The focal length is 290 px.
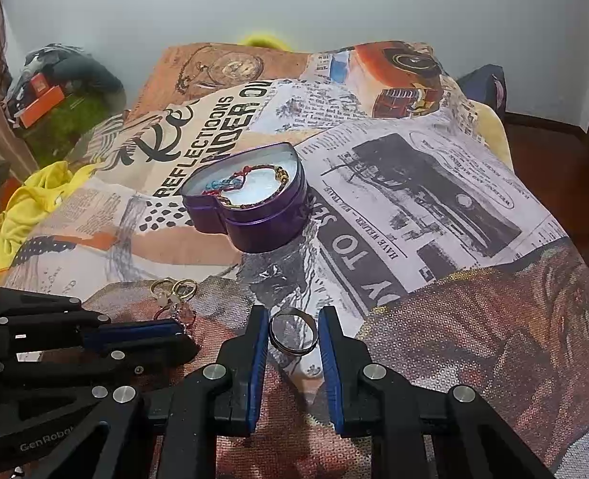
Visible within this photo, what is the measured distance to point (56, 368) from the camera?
0.084 m

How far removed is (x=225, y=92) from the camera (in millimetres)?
414

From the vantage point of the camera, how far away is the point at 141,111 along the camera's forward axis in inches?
22.80

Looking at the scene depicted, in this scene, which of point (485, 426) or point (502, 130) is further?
point (502, 130)

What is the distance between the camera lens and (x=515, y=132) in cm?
128.5

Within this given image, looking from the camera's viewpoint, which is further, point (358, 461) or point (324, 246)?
point (324, 246)

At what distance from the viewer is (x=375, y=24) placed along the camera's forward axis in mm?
1085

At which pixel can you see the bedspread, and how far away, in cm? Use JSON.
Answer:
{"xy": [441, 215], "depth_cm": 18.8}

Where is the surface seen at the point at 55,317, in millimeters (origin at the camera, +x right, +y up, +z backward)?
(-128, -41, -115)

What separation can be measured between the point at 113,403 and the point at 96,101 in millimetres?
1920

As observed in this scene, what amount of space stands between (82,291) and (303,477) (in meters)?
0.192

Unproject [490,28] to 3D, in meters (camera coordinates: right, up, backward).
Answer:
(0.992, 1.060, -0.938)

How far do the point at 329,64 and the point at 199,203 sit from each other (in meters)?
0.644

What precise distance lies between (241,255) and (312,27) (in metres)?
1.397

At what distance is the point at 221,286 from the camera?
18.6cm

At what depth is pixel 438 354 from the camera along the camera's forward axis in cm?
12.3

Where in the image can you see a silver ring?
(292, 334)

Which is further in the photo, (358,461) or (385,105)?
(385,105)

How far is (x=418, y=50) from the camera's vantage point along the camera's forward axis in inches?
23.46

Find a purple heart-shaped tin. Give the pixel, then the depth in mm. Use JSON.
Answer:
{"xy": [260, 224], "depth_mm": 182}
